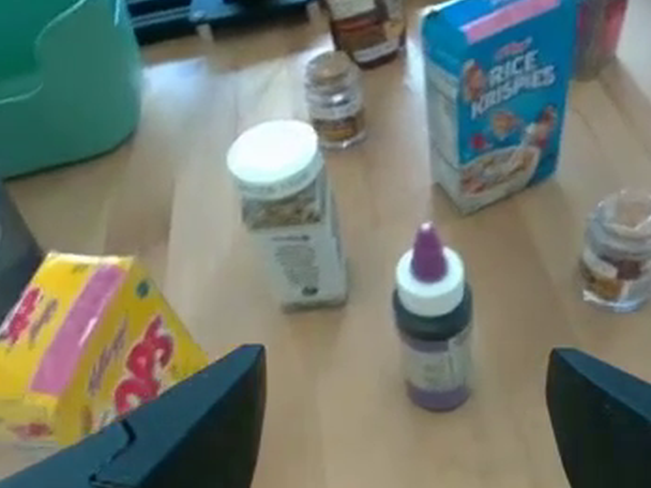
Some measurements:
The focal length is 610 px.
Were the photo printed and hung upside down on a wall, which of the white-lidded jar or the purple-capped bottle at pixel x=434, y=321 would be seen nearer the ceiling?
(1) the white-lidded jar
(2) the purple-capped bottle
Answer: (2) the purple-capped bottle
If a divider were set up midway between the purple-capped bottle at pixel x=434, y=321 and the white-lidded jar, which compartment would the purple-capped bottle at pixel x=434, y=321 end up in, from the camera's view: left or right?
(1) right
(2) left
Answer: (1) right
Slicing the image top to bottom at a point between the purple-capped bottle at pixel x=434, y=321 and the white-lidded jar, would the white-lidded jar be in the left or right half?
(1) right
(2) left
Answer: (2) left
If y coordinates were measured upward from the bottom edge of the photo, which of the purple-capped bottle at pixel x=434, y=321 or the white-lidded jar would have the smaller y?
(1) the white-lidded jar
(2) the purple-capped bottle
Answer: (2) the purple-capped bottle
